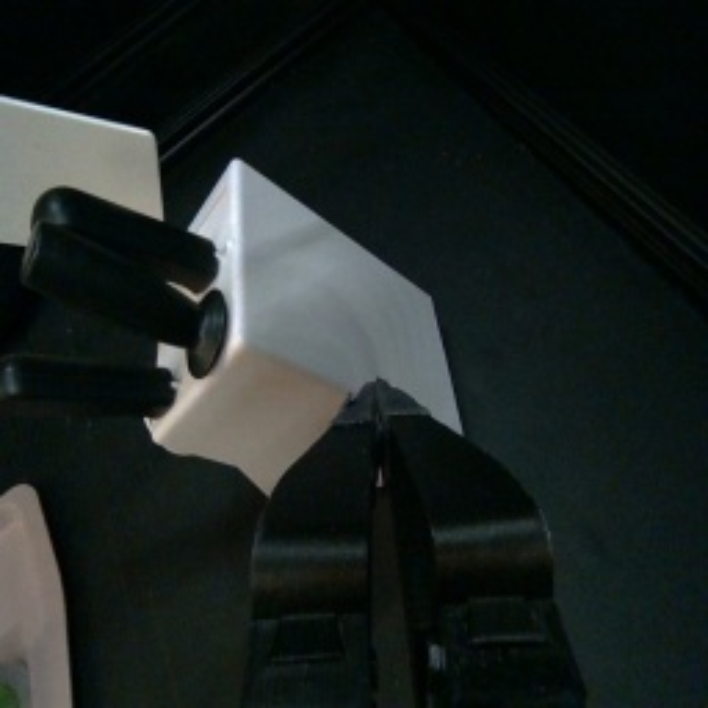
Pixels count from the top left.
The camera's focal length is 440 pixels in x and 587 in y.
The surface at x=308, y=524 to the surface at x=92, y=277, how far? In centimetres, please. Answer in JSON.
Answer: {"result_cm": 7.6}
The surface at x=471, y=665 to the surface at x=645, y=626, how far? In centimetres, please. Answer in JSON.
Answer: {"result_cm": 15.2}
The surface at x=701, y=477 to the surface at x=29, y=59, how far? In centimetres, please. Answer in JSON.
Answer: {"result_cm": 54.5}
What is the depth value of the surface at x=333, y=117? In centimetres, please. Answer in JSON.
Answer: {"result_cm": 36.4}
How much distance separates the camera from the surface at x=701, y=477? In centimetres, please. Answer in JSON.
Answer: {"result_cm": 18.8}
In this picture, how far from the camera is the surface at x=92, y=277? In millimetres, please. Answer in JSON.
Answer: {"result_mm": 108}
